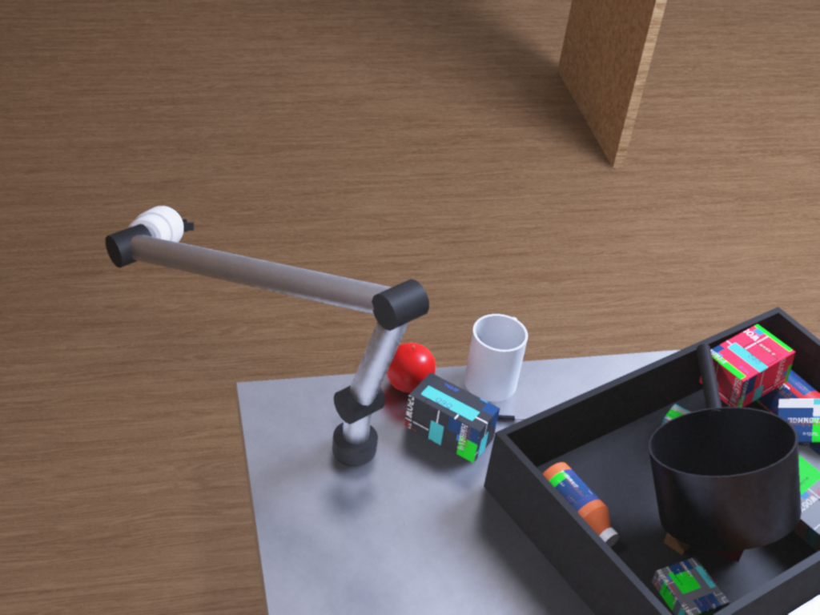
In terms of distance to the camera, between the spot at <707, 513> and the mug @ <492, 364> the larger belongs to the mug @ <492, 364>.
In camera coordinates, the box @ <689, 588> has a depth of 166 centimetres.
Between the box @ <689, 588> and the pot @ <725, 452>, the distance is 22 centimetres.
The pot @ <725, 452> sits 175 centimetres from the camera.
The spot at <250, 154> is at a depth of 352 centimetres.
